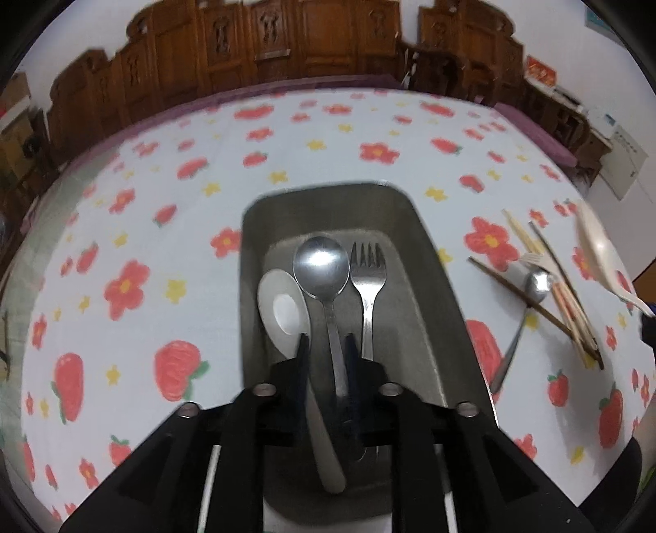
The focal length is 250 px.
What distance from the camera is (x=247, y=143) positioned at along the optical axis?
0.32 m

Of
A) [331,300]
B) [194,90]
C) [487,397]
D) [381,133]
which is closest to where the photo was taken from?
[487,397]

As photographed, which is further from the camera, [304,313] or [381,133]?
[381,133]

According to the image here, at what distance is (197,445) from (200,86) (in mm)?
1307

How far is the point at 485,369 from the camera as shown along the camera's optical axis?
15.8 centimetres

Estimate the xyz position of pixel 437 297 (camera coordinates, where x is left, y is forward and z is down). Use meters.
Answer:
(-0.071, 0.153, 0.012)

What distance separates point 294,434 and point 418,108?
556 mm

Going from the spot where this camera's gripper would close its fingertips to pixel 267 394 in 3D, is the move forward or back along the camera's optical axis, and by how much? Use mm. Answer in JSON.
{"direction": "back", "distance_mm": 55}

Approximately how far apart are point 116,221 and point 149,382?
0.24 meters

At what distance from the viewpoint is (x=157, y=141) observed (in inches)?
14.86

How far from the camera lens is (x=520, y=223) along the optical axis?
23.8 cm

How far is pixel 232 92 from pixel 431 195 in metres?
1.04

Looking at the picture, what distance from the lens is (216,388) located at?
0.16 m

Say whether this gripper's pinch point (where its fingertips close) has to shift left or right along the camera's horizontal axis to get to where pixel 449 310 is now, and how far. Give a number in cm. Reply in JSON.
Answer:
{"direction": "right", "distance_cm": 7.4}

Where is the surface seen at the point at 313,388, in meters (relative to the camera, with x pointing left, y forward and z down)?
(0.010, 0.155, 0.072)

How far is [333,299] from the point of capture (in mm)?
187

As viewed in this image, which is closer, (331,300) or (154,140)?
(331,300)

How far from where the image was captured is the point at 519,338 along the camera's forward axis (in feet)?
0.55

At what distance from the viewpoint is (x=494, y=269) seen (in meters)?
0.20

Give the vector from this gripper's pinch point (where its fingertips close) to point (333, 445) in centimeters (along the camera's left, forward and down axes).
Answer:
(-0.4, 0.5, 7.2)

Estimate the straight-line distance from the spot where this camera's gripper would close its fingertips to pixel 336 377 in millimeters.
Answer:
42

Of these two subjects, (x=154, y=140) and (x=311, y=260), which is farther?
(x=154, y=140)

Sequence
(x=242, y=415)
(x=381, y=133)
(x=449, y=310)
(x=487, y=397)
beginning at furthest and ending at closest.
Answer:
(x=381, y=133) > (x=449, y=310) > (x=487, y=397) > (x=242, y=415)

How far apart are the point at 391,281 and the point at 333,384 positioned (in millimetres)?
91

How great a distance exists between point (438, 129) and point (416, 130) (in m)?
0.06

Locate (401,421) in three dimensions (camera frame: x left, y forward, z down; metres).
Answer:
(-0.022, 0.063, 0.042)

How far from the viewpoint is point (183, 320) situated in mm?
182
